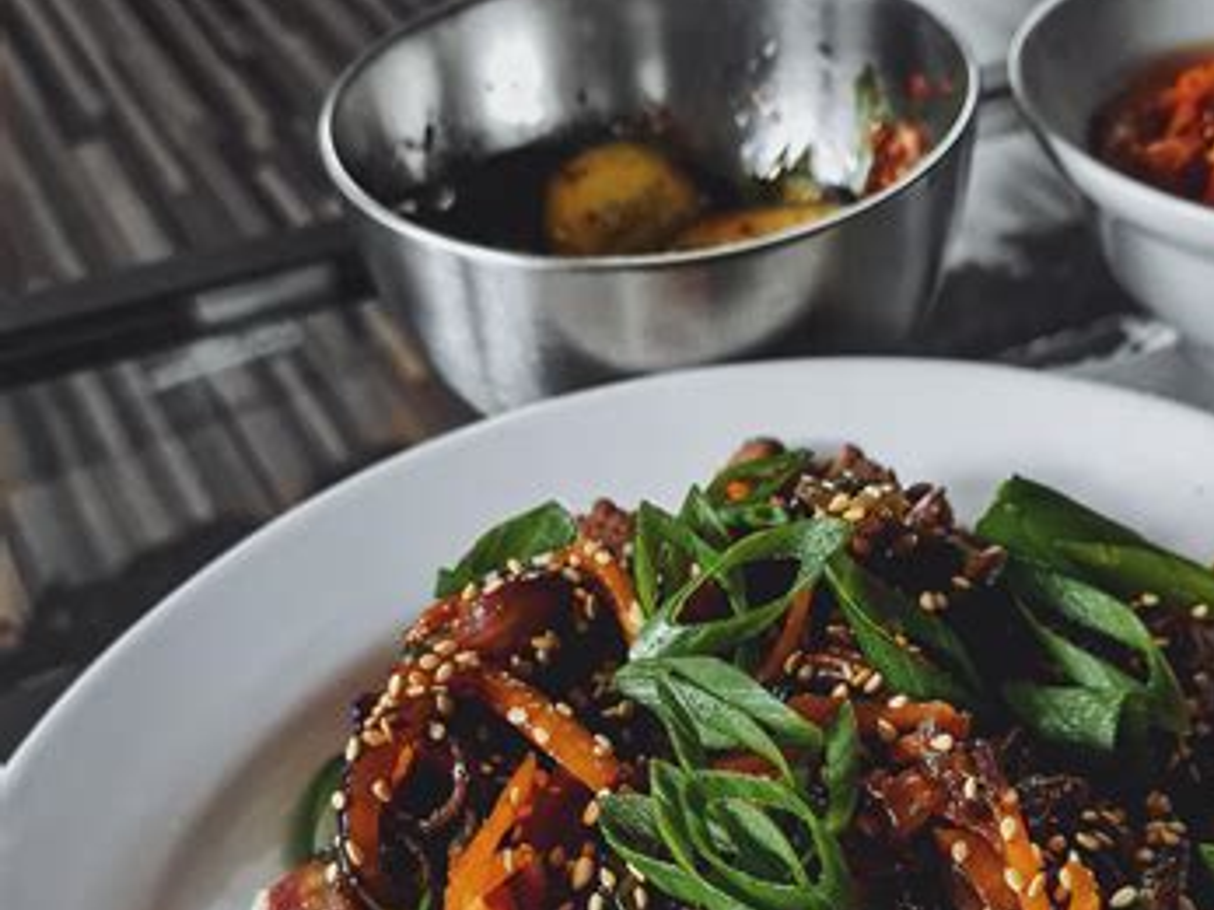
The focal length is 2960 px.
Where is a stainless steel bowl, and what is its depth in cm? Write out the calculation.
Position in the image: (718, 106)
Endpoints: (341, 190), (970, 134)
Size in pixels = √((970 − 341)² + (190 − 134)²) = 631 px
True size ≈ 12.5 cm
Distance from the camera = focal length × true size ÷ size in pixels = 2960 × 12.5 ÷ 631 = 58.6 cm
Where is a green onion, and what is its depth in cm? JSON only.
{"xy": [1096, 547], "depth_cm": 45.0}
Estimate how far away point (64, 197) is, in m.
0.683
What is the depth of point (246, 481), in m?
0.579
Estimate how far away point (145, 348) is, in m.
0.600
